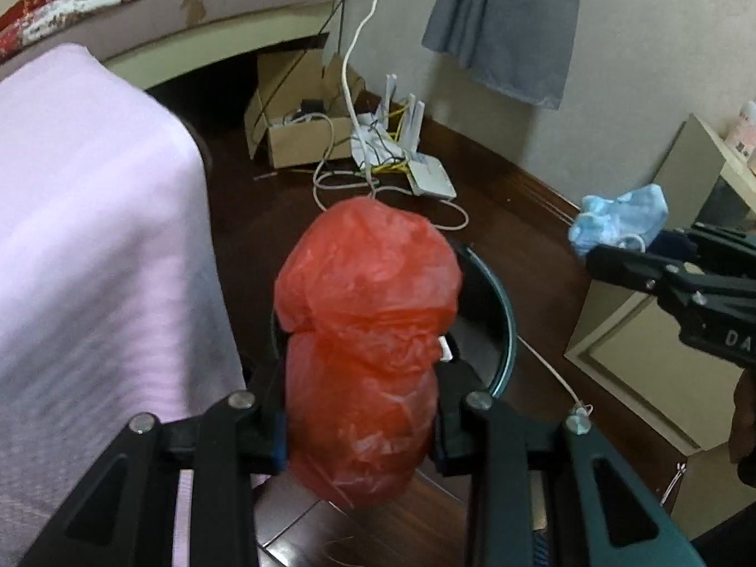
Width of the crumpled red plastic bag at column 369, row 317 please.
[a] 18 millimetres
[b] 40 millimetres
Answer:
b
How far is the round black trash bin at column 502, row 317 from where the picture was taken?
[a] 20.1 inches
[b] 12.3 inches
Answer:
b
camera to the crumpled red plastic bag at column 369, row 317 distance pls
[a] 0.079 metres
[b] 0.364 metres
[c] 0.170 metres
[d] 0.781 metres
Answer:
a
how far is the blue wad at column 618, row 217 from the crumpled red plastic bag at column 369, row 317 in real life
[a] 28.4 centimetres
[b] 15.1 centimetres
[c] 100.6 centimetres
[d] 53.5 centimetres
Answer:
b
